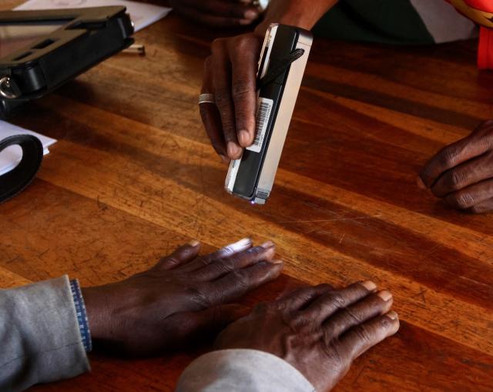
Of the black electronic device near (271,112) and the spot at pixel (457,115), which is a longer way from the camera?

The spot at pixel (457,115).

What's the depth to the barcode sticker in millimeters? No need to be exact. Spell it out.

Nine hundred eight millimetres.

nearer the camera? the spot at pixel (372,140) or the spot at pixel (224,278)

The spot at pixel (224,278).

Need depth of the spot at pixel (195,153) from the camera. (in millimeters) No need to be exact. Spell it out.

One thousand eighty-six millimetres.

